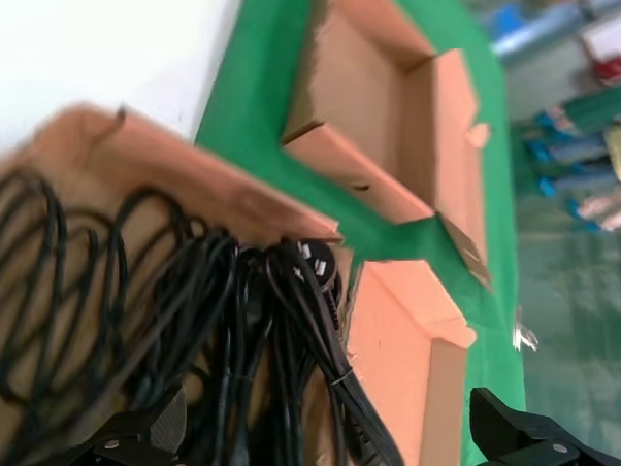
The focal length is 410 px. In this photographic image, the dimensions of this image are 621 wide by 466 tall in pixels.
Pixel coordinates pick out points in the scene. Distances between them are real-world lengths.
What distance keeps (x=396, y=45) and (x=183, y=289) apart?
17.02 inches

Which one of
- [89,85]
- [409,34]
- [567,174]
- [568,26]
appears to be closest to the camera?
[89,85]

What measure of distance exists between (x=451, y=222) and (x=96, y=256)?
0.330 metres

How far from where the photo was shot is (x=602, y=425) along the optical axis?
2761 millimetres

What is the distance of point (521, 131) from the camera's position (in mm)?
3368

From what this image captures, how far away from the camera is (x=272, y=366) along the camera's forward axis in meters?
0.280

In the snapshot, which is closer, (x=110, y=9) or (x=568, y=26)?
(x=110, y=9)

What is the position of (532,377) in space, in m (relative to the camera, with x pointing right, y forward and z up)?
(1.328, 2.379, -0.867)

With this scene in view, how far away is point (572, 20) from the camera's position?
469.1cm

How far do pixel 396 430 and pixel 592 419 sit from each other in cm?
312.1

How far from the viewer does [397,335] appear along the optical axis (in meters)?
0.390

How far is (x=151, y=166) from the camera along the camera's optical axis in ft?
0.872

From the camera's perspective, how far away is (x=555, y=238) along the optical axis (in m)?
3.226

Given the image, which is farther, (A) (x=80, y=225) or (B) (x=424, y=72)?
(B) (x=424, y=72)

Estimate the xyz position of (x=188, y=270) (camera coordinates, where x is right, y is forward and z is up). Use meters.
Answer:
(-0.074, 0.244, -0.023)

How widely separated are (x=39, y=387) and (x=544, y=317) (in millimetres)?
3006

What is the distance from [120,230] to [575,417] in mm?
3079

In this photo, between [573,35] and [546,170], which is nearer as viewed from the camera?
[546,170]

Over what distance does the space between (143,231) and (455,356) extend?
357 mm

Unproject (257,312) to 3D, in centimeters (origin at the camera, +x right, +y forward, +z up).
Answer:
(-3.7, 28.0, -5.5)

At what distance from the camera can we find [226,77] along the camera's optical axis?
1.126ft

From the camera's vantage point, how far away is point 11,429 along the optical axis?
194mm

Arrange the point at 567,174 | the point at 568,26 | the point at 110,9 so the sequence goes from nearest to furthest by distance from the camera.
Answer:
the point at 110,9, the point at 567,174, the point at 568,26
